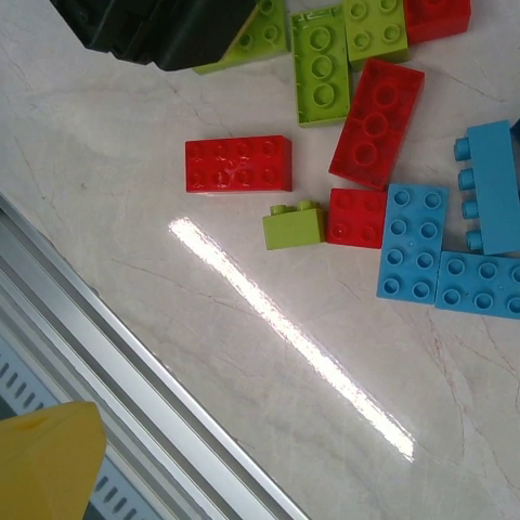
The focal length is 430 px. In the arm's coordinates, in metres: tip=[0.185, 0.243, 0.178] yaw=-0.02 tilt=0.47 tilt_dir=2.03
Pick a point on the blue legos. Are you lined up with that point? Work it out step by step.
Blue legos: pixel (504, 288)
Going straight down, the gripper lands at: (377, 307)
Gap right in the picture: about 0.068 m
Gap up in the picture: about 0.014 m
Picture right, in the arm's axes = (cos(yaw), sin(yaw)) = (cos(-0.02), sin(-0.02)) = (1.000, -0.020)
Picture up, in the arm's axes = (-sin(yaw), cos(yaw)) = (0.020, 1.000)
Move = gap right * picture right + gap up * picture up = 0.068 * (1.000, -0.020) + 0.014 * (0.020, 1.000) = (0.068, 0.013) m
Goal = tip + move = (0.185, 0.243) + (0.068, 0.013) = (0.253, 0.256) m
Length of the move = sqrt(0.068^2 + 0.013^2) = 0.069 m
Lined up (within 0.02 m)? 0.069 >= 0.02, so no
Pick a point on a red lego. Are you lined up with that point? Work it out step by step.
Red lego: pixel (238, 163)
Going straight down, the gripper lands at: (377, 307)
Gap right in the picture: about -0.080 m
Gap up in the picture: about 0.087 m
Picture right, in the arm's axes = (cos(yaw), sin(yaw)) = (cos(-0.02), sin(-0.02)) = (1.000, -0.020)
Picture up, in the arm's axes = (-sin(yaw), cos(yaw)) = (0.020, 1.000)
Move = gap right * picture right + gap up * picture up = -0.080 * (1.000, -0.020) + 0.087 * (0.020, 1.000) = (-0.078, 0.089) m
Goal = tip + move = (0.185, 0.243) + (-0.078, 0.089) = (0.107, 0.332) m
Length of the move = sqrt((-0.078)^2 + 0.089^2) = 0.118 m
Lined up (within 0.02 m)? 0.118 >= 0.02, so no
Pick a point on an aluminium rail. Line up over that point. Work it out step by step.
Aluminium rail: pixel (129, 379)
Going straight down, the gripper lands at: (377, 307)
Gap right in the picture: about -0.180 m
Gap up in the picture: about -0.059 m
Picture right, in the arm's axes = (cos(yaw), sin(yaw)) = (cos(-0.02), sin(-0.02)) = (1.000, -0.020)
Picture up, in the arm's axes = (-sin(yaw), cos(yaw)) = (0.020, 1.000)
Move = gap right * picture right + gap up * picture up = -0.180 * (1.000, -0.020) + (-0.059) * (0.020, 1.000) = (-0.181, -0.055) m
Goal = tip + move = (0.185, 0.243) + (-0.181, -0.055) = (0.004, 0.188) m
Length of the move = sqrt((-0.181)^2 + (-0.055)^2) = 0.189 m
Lined up already (within 0.02 m)? 0.189 >= 0.02, so no
